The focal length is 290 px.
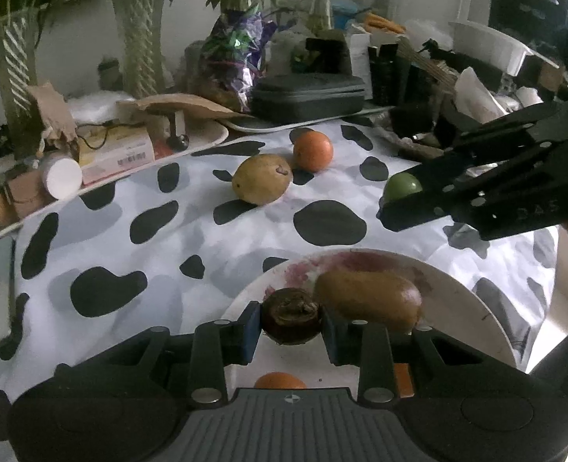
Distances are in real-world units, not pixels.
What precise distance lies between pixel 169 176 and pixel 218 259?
0.138 metres

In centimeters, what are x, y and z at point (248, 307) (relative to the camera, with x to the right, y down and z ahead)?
(-1.8, 3.7, 14.0)

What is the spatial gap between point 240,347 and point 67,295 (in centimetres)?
19.4

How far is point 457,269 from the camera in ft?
0.772

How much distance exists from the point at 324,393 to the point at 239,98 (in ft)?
1.529

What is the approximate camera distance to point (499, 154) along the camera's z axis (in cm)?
15.8

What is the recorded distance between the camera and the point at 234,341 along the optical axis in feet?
0.332

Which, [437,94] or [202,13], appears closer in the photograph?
[437,94]

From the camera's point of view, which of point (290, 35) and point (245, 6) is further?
point (290, 35)

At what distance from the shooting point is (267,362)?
0.169 m

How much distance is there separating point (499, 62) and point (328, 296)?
741 millimetres

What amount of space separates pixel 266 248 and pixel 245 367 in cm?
11.7

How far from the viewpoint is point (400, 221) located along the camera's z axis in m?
0.157

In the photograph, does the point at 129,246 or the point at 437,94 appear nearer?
the point at 129,246

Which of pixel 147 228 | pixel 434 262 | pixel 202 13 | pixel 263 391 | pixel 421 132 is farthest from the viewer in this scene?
pixel 202 13

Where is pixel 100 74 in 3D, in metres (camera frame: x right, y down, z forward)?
(-0.531, -0.454, 0.630)

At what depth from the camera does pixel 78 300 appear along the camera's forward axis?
7.57 inches

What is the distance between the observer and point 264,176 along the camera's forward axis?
0.919 ft

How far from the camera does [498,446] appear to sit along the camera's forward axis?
0.033m

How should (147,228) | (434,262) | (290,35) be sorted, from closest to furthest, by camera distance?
(434,262), (147,228), (290,35)

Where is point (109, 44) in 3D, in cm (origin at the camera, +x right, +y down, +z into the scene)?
(-53.2, -57.0, 63.5)

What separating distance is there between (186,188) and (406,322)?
26.1cm

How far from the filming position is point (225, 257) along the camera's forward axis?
0.810ft
